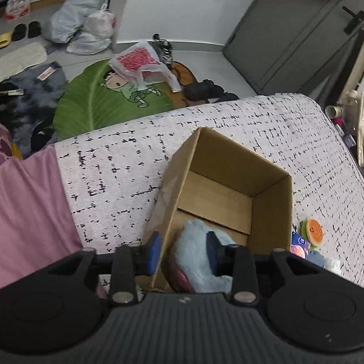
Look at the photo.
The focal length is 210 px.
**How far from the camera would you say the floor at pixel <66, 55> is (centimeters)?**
The floor at pixel <66, 55> sits about 90.9 centimeters away.

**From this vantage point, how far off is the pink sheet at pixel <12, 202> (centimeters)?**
Estimated at 21.1 centimeters.

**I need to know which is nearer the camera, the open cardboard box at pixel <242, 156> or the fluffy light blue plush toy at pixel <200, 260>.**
I'd say the fluffy light blue plush toy.

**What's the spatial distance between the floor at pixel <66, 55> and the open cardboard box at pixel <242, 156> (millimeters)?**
I get 1217 millimeters.

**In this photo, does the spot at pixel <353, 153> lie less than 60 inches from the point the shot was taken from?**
Yes

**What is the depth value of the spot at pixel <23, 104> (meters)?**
The spot at pixel <23, 104> sits about 0.706 meters away.

